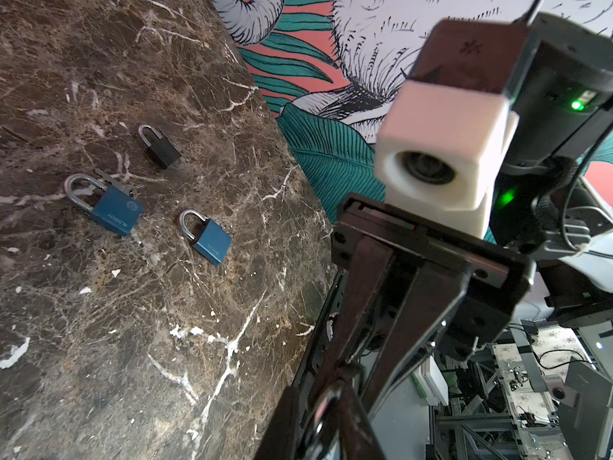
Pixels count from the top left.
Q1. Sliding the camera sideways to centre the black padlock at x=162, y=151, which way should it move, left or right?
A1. left

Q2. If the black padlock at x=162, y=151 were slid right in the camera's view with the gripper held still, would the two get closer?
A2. yes

